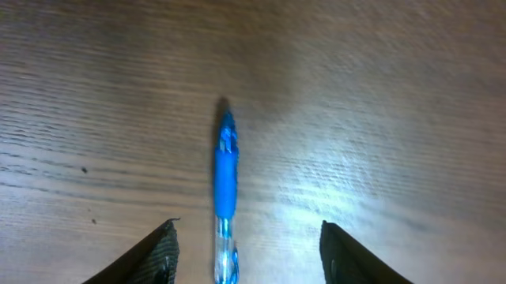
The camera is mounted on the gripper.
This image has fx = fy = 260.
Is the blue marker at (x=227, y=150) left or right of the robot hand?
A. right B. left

B

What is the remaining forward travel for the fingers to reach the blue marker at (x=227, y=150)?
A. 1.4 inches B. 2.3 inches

A

